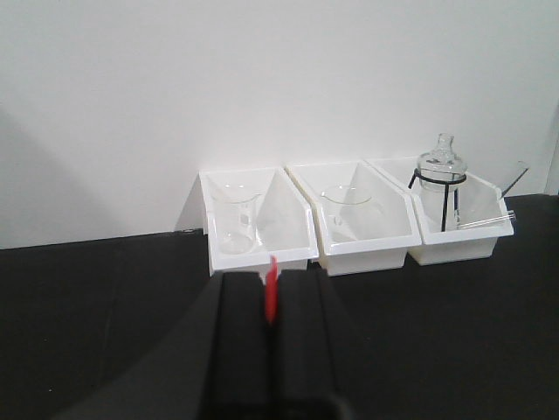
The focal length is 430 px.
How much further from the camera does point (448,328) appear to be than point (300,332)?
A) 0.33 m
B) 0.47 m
B) 0.47 m
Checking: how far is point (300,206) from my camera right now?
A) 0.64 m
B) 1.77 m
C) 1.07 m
A) 0.64 m
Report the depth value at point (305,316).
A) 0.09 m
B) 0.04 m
A) 0.09 m
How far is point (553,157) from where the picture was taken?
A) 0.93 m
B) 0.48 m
A) 0.93 m
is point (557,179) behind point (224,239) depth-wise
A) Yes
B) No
A) Yes
